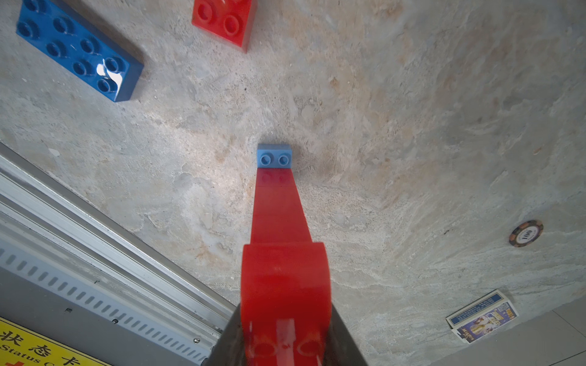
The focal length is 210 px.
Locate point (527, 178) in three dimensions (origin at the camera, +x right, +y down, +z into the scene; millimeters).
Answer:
(286, -15, 241)

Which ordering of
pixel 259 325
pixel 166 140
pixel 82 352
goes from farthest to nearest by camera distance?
pixel 82 352, pixel 166 140, pixel 259 325

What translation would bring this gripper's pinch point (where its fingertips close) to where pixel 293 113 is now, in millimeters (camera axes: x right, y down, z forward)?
(7, -118, 94)

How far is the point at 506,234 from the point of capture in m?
0.278

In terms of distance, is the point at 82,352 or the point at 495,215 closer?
the point at 495,215

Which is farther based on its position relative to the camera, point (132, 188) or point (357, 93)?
point (132, 188)

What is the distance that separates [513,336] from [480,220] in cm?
25.0

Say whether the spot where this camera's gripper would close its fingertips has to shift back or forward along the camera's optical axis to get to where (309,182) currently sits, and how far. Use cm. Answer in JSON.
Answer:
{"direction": "forward", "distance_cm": 12.6}

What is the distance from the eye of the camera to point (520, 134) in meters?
0.217

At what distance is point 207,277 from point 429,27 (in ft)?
1.098

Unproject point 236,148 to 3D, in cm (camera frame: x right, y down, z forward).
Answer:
(-4.7, -4.0, 20.0)

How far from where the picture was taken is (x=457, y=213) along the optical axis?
255mm

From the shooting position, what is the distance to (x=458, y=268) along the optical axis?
0.300 metres

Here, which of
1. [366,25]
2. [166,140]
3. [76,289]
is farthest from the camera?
[76,289]

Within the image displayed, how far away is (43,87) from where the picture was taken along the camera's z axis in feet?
0.545

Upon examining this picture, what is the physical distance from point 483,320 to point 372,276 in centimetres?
21.7

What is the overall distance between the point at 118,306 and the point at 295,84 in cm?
34.1

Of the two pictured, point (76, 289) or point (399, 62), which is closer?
point (399, 62)

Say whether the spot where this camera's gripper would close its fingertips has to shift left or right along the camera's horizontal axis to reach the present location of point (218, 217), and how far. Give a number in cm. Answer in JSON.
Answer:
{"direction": "left", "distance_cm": 7.5}

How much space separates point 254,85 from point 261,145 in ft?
0.157

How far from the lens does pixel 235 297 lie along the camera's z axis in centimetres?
29.0

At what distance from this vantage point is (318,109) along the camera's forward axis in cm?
18.9

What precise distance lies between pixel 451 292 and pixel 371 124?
30.3 cm

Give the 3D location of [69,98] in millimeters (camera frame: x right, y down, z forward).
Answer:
(-179, -74, 171)

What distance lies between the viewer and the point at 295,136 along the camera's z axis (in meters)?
0.199

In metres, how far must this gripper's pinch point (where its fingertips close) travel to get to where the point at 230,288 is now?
0.214

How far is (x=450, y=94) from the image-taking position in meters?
0.193
